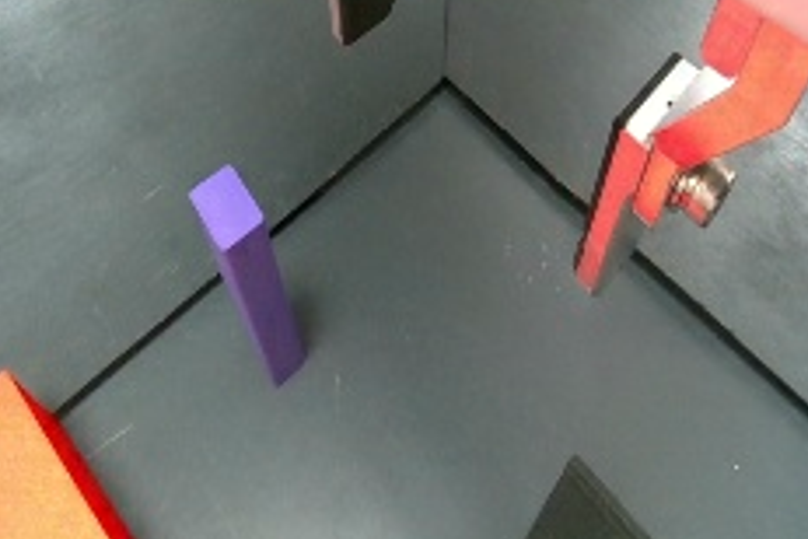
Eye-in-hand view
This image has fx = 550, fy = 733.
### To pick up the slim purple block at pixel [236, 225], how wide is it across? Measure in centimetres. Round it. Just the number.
2

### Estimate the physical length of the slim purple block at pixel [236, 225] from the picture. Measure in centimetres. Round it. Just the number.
10

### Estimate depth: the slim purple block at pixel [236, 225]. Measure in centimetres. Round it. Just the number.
23

